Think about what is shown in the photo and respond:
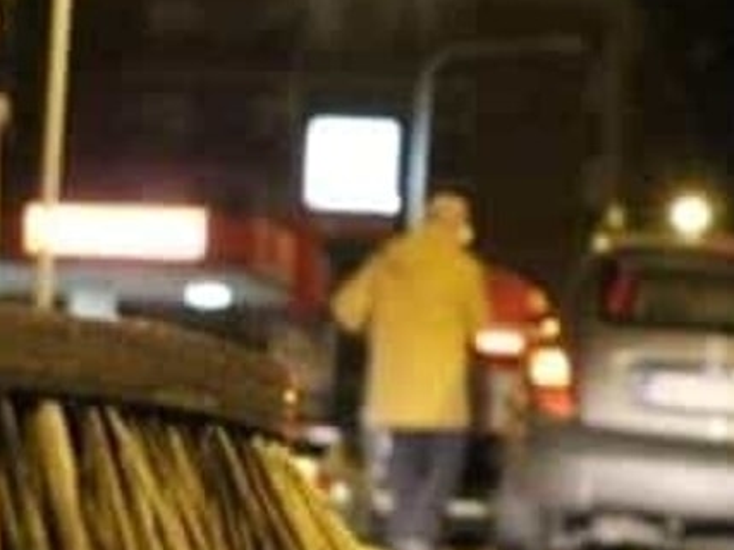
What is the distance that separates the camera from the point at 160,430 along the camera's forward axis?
3.47m

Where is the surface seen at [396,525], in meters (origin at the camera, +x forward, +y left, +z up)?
(16.31, -0.12, -1.03)

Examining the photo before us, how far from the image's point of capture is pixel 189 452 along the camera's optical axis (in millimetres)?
3496

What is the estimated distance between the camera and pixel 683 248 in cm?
1644

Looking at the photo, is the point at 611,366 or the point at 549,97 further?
the point at 549,97

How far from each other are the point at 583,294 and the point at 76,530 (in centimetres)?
1302

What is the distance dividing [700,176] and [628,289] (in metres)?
57.6

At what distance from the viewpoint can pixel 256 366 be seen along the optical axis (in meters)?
3.62

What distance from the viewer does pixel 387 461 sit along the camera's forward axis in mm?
16725

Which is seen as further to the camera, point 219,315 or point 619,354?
point 219,315

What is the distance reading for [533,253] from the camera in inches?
2438

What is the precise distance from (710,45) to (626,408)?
183 feet

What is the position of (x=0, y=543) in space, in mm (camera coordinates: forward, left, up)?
(3266, 301, -221)

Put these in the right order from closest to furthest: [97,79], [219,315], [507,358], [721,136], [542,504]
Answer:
[542,504], [507,358], [219,315], [97,79], [721,136]

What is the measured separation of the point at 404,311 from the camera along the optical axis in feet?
54.2

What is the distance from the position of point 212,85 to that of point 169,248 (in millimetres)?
34398

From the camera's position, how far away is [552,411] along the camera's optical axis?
15.9 metres

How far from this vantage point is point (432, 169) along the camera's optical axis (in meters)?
60.8

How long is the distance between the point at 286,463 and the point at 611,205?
181ft

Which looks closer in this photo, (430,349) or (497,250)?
(430,349)

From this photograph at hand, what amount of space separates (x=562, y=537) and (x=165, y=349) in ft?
40.9

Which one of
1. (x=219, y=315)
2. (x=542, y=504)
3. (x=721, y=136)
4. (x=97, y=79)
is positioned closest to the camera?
(x=542, y=504)

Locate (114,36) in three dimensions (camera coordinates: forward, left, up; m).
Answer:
(61.24, 3.89, 3.67)
